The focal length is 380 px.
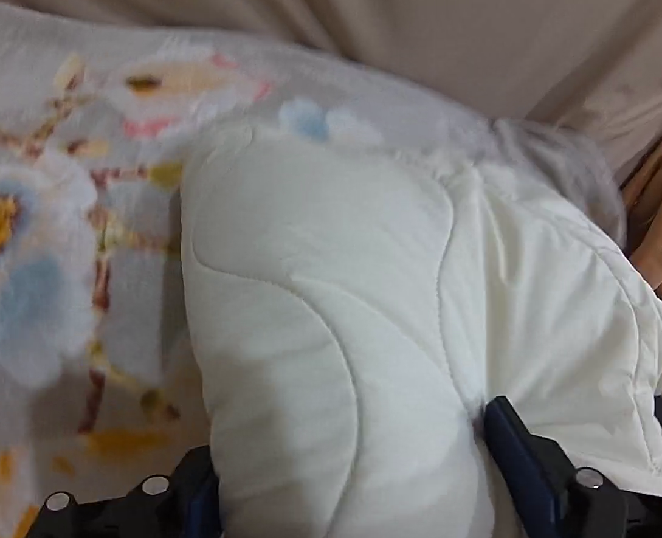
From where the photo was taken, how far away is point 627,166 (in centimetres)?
57.9

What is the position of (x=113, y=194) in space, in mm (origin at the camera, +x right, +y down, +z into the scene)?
(-158, -57, 236)

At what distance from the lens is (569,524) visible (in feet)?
0.19

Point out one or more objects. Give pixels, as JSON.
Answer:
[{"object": "folded cream quilted garment", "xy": [370, 301]}]

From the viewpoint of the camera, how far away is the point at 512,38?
43.8 cm

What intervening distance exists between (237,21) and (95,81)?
0.19 m

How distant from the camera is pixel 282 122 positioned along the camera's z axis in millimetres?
325

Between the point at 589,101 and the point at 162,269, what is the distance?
0.67 meters

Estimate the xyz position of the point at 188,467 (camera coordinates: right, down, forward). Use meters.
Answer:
(-0.040, 0.052, 0.086)

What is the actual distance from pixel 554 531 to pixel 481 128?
61.8 cm

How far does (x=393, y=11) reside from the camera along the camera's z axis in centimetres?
39.5

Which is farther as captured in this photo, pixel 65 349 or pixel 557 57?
pixel 557 57

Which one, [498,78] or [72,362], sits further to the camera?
[498,78]

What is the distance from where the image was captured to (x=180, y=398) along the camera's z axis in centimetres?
17.9

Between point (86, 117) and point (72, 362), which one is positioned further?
point (86, 117)

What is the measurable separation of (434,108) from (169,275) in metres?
0.46

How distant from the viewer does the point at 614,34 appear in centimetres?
40.0

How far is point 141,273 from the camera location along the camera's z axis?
0.21 meters
